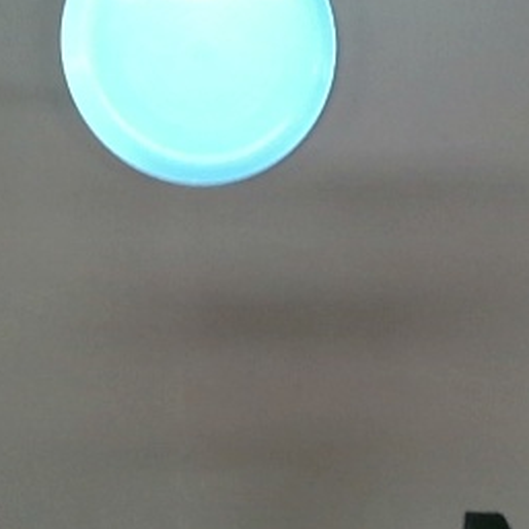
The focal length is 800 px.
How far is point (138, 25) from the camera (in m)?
0.548
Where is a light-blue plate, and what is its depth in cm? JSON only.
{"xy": [198, 21], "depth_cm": 54.7}
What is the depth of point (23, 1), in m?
0.549
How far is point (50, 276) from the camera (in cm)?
59.8
